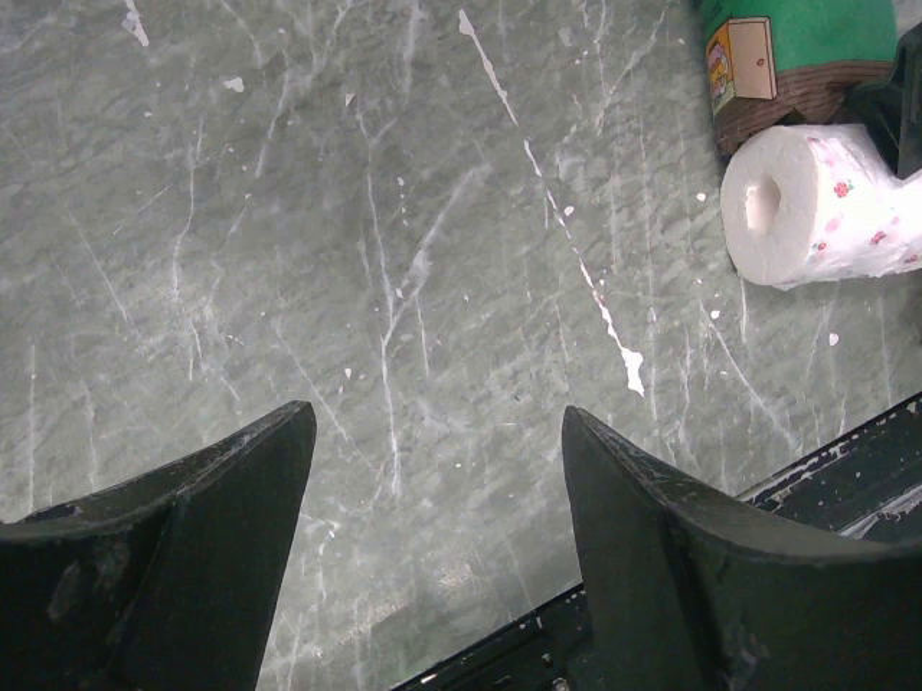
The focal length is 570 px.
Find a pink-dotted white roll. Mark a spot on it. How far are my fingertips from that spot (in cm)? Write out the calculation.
Where the fingertips would meet: pixel (464, 420), depth ≈ 14.9 cm
Pink-dotted white roll: pixel (814, 208), depth ≈ 35.6 cm
Ahead = object depth − fingertip depth = 35.6 − 14.9 = 20.7 cm
Right of the fingertips ≈ 22.5 cm
Down from the fingertips ≈ -10.9 cm
Total distance = √(ahead² + right² + down²) = √(20.7² + 22.5² + (-10.9)²) = 32.5 cm
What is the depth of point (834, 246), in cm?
36.9
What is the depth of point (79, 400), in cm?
37.1
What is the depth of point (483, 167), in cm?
42.4
